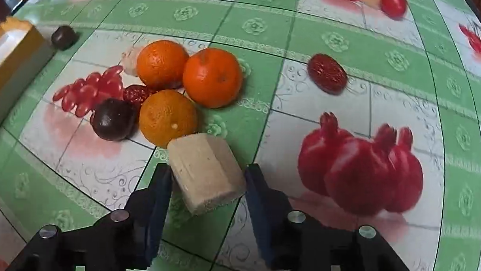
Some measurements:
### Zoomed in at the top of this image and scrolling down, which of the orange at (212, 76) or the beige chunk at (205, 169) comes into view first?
The orange.

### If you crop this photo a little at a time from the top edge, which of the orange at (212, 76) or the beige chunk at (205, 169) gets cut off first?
The orange.

